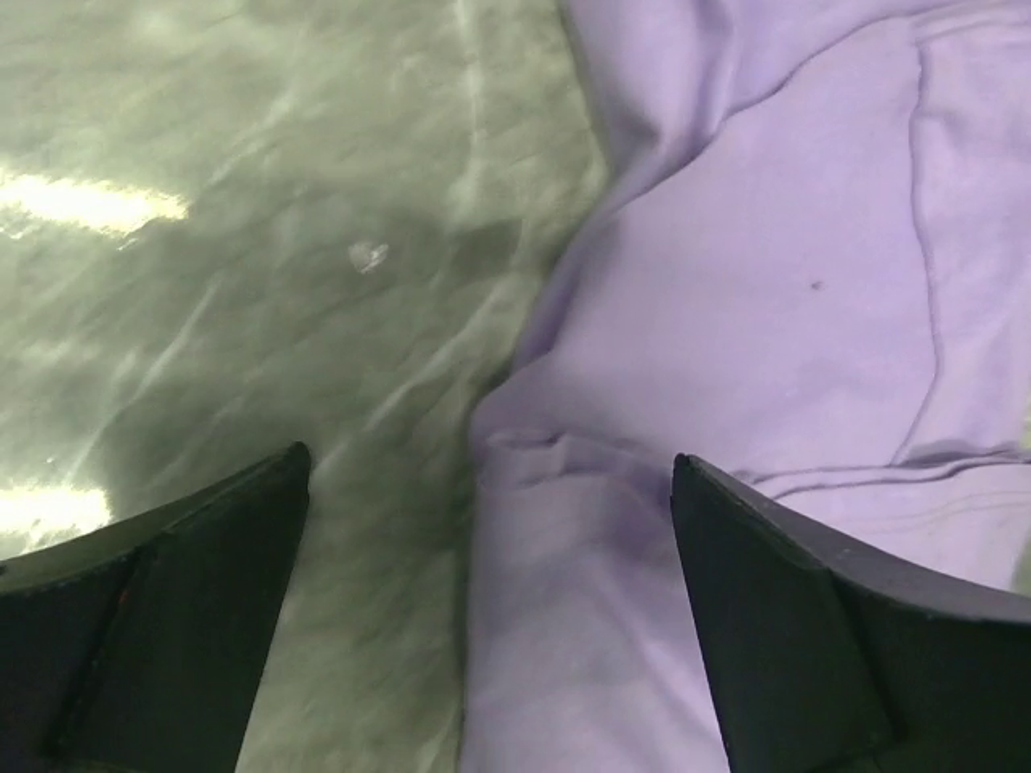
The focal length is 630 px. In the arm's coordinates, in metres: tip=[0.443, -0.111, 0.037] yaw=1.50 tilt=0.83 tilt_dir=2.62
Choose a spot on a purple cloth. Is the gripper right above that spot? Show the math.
Purple cloth: pixel (790, 301)
Where the gripper would land: (455, 444)
Gap right in the picture ≈ 0.109 m
Gap up in the picture ≈ 0.039 m
Picture right, in the arm's axes = (cos(yaw), sin(yaw)) = (cos(1.50), sin(1.50)) = (0.071, 0.997)
Picture up, in the arm's axes = (-sin(yaw), cos(yaw)) = (-0.997, 0.071)
Move = gap right × picture right + gap up × picture up = 0.109 × (0.071, 0.997) + 0.039 × (-0.997, 0.071) = (-0.031, 0.111) m
New position = tip + move = (0.443, -0.111) + (-0.031, 0.111) = (0.412, 0.000) m
Distance to move = √((-0.031)² + 0.111²) = 0.115 m
Lined up (within 0.02 m)? 0.115 ≥ 0.02, so no
